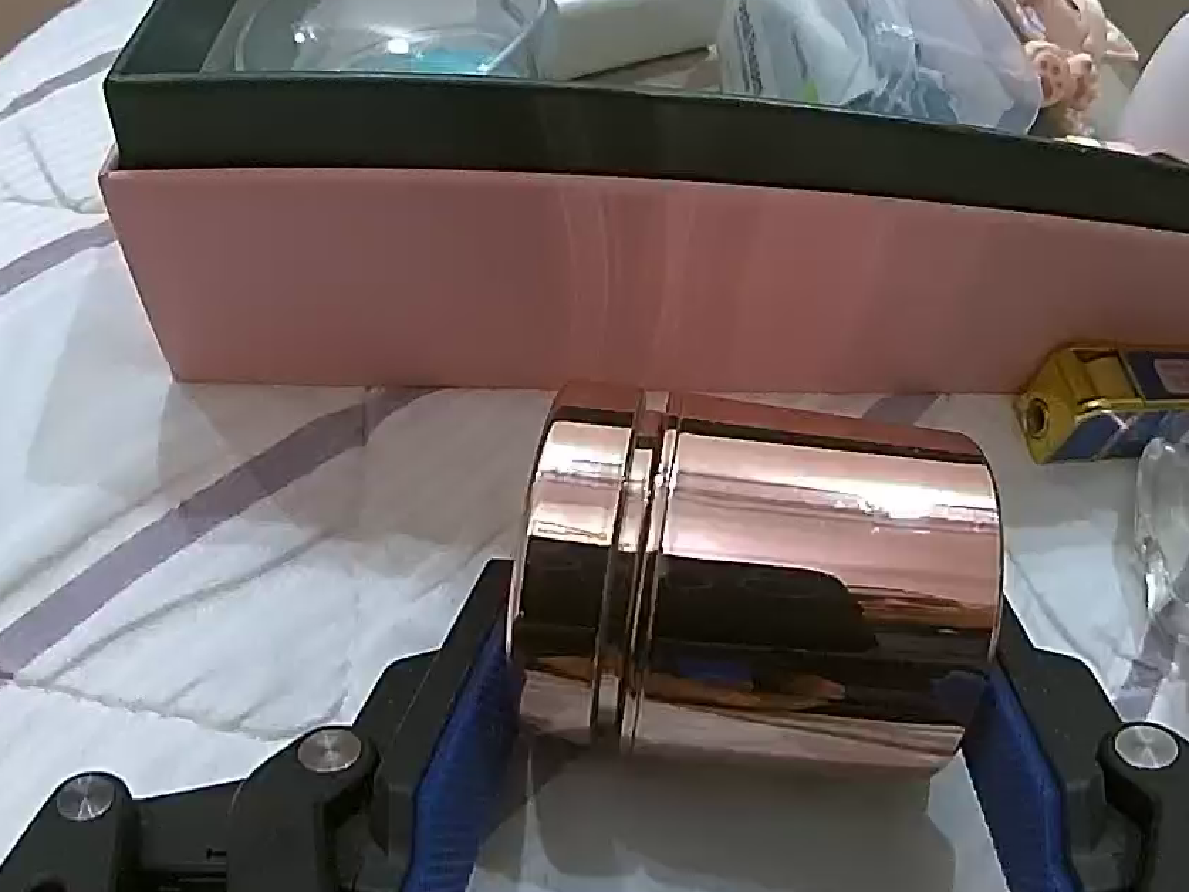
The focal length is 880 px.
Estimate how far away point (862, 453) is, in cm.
10.0
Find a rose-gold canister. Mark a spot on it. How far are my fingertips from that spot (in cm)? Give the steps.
Where the fingertips would meet: at (725, 582), depth ≈ 13.1 cm
Rose-gold canister: at (729, 575), depth ≈ 8.9 cm
Ahead = object depth - fingertip depth = 8.9 - 13.1 = -4.2 cm
Right of the fingertips ≈ 0.0 cm
Down from the fingertips ≈ -1.2 cm
Distance = sqrt(ahead^2 + right^2 + down^2) = sqrt((-4.2)^2 + 0.0^2 + (-1.2)^2) = 4.4 cm
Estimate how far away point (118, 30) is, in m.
0.180
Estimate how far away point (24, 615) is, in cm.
9.2
